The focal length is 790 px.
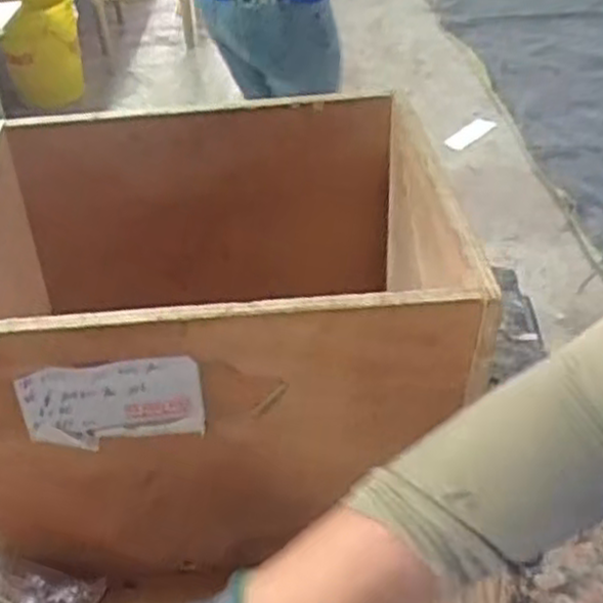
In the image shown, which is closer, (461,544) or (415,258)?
(461,544)

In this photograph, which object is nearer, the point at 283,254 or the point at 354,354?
the point at 354,354

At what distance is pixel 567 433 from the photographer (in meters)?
0.384

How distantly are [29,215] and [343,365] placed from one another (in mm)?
353

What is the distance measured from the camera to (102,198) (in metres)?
0.667

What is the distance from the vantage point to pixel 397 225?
62.9 cm

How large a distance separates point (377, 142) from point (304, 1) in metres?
1.219

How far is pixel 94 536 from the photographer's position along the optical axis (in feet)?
1.752

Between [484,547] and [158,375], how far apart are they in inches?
7.48

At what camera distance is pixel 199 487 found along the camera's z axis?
0.509m

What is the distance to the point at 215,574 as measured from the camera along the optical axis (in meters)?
0.574

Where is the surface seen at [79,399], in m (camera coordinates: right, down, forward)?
(-0.127, 0.056, 0.441)

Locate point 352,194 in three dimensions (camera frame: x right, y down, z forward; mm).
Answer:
(44, -95, 708)

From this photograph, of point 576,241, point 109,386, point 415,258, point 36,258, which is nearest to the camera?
point 109,386

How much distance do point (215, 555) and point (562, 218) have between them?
2.361m

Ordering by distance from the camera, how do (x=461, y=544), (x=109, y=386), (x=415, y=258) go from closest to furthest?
(x=461, y=544), (x=109, y=386), (x=415, y=258)

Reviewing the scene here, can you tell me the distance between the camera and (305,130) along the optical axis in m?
0.638

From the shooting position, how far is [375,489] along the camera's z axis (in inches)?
15.91

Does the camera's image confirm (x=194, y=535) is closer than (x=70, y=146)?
Yes

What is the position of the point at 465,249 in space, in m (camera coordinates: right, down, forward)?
(0.091, -0.029, 0.463)

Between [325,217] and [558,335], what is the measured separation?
5.309 ft

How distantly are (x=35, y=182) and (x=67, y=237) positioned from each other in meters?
0.062

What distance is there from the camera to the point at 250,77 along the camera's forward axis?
191.5cm
